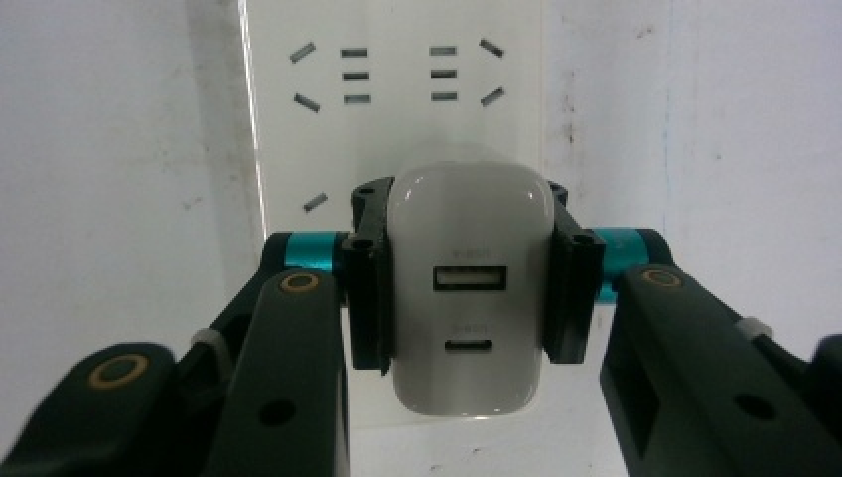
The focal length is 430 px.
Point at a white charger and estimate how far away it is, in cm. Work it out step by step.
Pixel: (469, 225)
Opposite edges: (394, 281), (545, 281)
Size in pixels = 545 - 394 = 151 px
True size ≈ 3.2 cm
Distance = focal length * true size / size in pixels = 430 * 3.2 / 151 = 9.1 cm
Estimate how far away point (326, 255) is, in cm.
9.0
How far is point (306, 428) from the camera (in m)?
0.05
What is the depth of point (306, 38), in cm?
12.0
